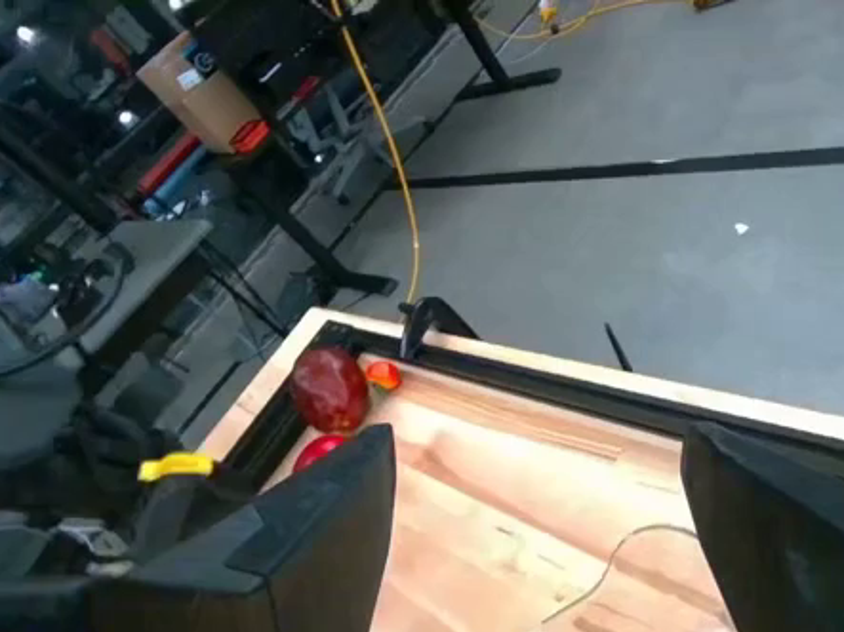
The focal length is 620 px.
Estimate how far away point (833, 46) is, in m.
2.046
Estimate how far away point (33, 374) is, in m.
0.330
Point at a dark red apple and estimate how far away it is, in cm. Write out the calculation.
Position in the image: (330, 379)
Endpoints: (292, 389), (366, 389)
Span in pixels = 366 - 292 = 74 px
Physical span: about 7.4 cm
Depth = focal length * physical span / span in pixels = 620 * 7.4 / 74 = 62.0 cm
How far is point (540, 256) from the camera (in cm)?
218.3
